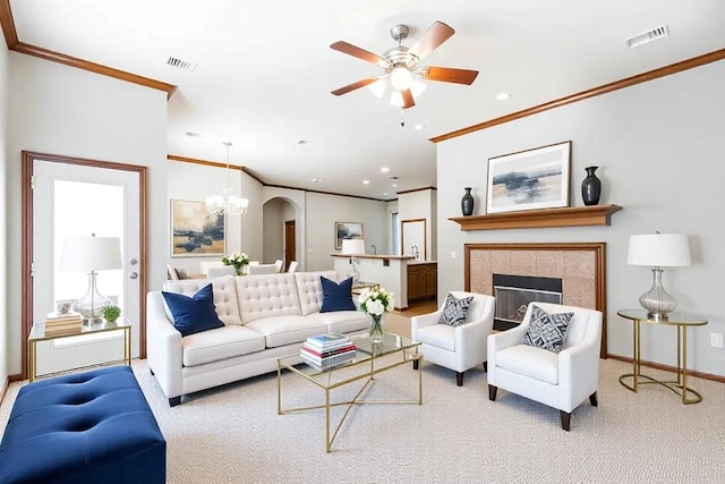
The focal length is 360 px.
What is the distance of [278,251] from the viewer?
1159cm

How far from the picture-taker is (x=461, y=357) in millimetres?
3180

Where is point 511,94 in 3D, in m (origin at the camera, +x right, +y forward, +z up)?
(1.67, 4.07, 1.65)

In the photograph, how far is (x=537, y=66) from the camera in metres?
3.42

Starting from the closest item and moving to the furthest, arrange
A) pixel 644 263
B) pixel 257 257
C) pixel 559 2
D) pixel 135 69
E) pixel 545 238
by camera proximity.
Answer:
pixel 559 2 < pixel 644 263 < pixel 135 69 < pixel 545 238 < pixel 257 257

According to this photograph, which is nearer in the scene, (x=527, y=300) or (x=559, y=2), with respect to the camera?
(x=559, y=2)

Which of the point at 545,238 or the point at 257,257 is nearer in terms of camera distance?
the point at 545,238

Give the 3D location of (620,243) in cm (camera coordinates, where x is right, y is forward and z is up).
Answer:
(273, 385, -1)

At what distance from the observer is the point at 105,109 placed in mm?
3596

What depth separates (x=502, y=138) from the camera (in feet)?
16.0

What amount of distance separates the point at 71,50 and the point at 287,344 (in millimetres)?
3226

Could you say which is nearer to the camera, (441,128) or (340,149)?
(441,128)

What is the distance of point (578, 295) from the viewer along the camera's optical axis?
13.6 feet

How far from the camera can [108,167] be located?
11.8 feet

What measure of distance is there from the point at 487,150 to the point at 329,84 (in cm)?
246

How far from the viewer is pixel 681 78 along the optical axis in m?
3.46

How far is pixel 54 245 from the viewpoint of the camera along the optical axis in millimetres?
3375

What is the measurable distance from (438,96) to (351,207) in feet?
24.4

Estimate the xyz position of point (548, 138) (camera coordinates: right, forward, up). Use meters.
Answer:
(2.26, 4.41, 1.25)

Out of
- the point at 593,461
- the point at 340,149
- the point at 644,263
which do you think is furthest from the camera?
the point at 340,149

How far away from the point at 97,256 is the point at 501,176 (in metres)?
4.45

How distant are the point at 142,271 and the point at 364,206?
8.47 m

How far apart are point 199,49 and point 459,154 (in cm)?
365
